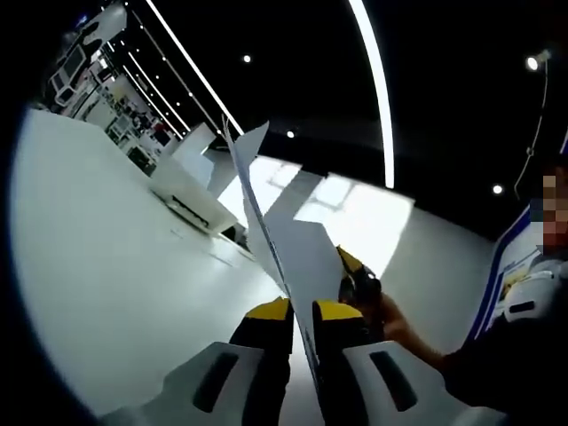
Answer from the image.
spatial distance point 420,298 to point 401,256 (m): 0.68
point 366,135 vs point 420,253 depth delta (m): 0.49
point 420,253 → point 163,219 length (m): 2.84
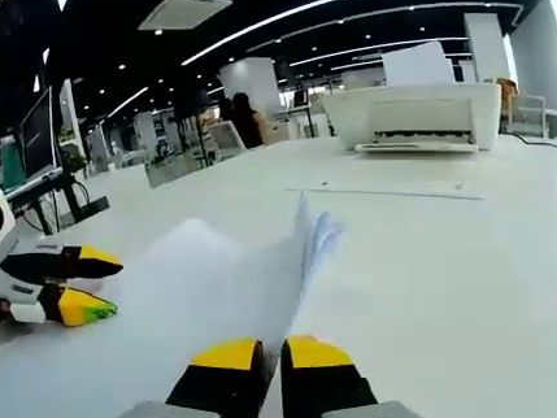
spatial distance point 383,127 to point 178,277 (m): 0.57
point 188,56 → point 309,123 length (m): 3.05
